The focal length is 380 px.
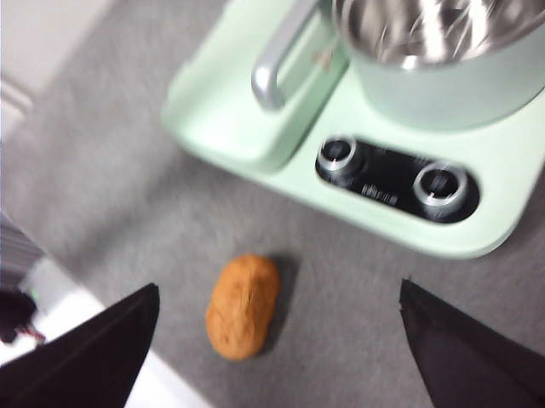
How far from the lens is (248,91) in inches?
14.52

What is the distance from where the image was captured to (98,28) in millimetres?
755

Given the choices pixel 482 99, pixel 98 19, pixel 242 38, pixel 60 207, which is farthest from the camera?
pixel 98 19

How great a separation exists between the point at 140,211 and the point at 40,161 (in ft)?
0.917

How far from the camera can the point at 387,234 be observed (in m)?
0.300

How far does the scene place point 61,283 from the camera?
0.502 meters

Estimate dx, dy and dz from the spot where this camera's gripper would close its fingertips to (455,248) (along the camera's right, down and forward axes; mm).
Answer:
(121, 2, 146)

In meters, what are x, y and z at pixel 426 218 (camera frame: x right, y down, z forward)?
(0.107, 0.012, 0.281)

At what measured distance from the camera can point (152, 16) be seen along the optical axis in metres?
0.684

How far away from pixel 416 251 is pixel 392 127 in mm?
108

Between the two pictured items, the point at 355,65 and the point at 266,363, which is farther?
the point at 266,363

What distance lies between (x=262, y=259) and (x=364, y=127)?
0.493 ft

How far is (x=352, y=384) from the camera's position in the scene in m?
0.311

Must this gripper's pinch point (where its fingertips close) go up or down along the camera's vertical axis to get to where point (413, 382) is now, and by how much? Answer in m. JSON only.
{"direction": "down", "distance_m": 0.107}

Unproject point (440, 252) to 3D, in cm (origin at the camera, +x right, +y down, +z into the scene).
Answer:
(11.6, 3.6, 27.8)

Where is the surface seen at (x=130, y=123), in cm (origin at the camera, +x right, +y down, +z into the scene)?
(-22.4, -12.0, 58.1)

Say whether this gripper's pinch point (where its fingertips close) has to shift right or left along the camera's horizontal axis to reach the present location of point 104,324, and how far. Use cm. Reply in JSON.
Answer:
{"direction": "left", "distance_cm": 4.3}

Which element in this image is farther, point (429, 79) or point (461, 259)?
point (461, 259)

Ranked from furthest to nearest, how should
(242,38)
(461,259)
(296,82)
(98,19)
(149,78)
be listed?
(98,19)
(149,78)
(242,38)
(296,82)
(461,259)

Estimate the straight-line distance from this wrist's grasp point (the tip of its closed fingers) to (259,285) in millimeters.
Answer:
219

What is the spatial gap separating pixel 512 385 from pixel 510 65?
23.2 centimetres

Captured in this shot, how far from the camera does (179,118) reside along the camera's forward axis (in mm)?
398

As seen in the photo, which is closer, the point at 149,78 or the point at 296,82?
the point at 296,82

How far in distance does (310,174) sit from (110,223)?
12.16 inches

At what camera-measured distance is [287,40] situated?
0.326m

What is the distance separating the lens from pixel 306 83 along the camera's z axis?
347 millimetres

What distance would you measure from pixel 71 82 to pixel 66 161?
7.47 inches
